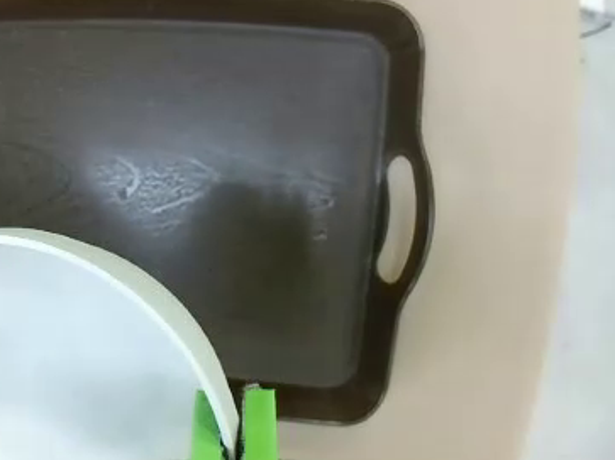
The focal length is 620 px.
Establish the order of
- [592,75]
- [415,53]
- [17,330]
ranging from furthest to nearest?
[592,75] → [415,53] → [17,330]

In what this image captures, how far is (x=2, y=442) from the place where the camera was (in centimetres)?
17.4

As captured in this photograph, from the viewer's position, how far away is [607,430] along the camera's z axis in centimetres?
123.3

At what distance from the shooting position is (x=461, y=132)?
16.24 inches

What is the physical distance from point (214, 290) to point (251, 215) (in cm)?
6.0

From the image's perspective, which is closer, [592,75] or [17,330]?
[17,330]

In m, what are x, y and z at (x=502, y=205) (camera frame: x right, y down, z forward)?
(0.136, -0.018, 0.416)

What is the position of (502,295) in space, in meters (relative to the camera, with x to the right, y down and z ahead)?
(0.139, 0.044, 0.422)

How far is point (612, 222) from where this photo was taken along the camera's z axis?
1179 mm

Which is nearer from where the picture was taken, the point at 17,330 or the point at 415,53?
the point at 17,330

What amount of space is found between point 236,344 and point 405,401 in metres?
0.130

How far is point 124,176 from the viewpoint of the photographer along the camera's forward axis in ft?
1.406

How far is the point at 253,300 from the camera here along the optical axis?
0.431m

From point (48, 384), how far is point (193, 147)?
27.4 cm

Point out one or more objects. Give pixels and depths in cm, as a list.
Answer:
- dark tray [153, 73]: 41.8 cm
- white bowl [34, 379]: 17.0 cm

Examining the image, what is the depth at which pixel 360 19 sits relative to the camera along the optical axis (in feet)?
1.322

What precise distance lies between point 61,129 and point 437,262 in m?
0.289

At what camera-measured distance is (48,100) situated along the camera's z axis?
16.77 inches
